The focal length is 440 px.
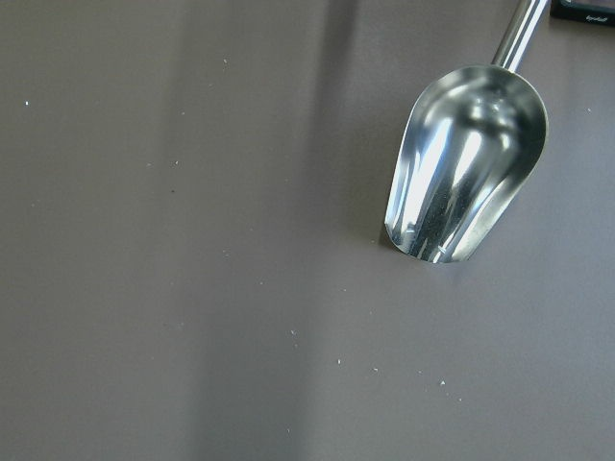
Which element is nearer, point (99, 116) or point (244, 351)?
point (244, 351)

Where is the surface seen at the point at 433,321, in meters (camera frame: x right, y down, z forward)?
(0.098, 0.073, 0.350)

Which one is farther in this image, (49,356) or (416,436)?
(49,356)

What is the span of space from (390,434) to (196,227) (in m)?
0.226

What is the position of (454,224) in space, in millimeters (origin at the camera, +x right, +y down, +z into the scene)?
(109, -4, 333)

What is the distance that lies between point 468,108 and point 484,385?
21.3cm

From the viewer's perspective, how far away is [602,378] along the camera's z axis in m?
0.337

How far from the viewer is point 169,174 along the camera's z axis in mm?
375

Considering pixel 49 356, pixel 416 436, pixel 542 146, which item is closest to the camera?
pixel 542 146

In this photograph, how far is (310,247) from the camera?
1.186ft

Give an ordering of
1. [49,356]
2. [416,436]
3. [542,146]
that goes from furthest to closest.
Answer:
1. [49,356]
2. [416,436]
3. [542,146]

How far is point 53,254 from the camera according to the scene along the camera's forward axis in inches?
14.68

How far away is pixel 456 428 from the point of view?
13.43 inches

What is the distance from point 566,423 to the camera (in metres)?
0.336

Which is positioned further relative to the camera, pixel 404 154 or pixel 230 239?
pixel 230 239

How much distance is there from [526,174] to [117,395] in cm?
36.1

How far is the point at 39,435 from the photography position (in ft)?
1.186

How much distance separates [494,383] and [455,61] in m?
0.260

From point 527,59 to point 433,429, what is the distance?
306 millimetres

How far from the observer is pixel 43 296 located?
1.215 feet

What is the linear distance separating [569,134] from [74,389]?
0.451 metres

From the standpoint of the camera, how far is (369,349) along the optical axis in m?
0.351

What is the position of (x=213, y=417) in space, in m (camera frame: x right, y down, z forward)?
(-0.076, 0.150, 0.354)
